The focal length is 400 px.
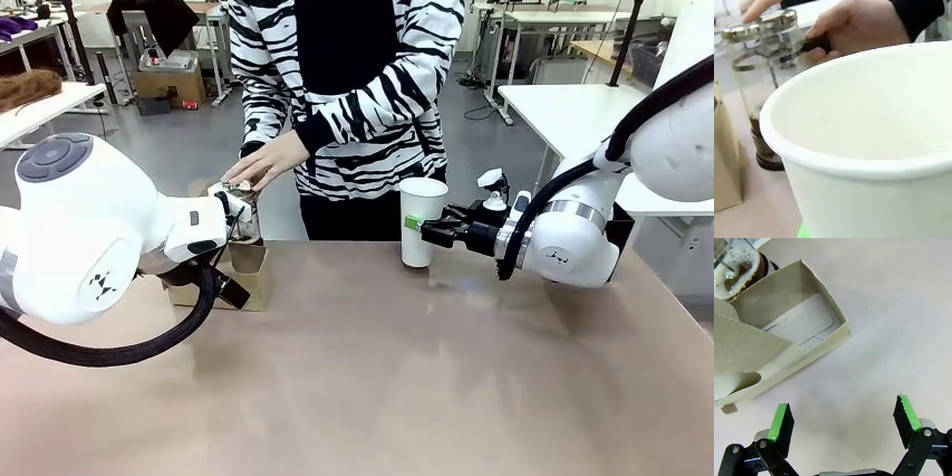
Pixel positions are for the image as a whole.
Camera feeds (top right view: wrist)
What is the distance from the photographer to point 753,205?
41.3cm

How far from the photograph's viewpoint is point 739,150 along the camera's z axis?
54.0cm

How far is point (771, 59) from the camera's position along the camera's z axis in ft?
1.385

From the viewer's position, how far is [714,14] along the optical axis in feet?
18.865

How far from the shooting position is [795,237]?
0.348 meters

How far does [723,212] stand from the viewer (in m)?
0.414
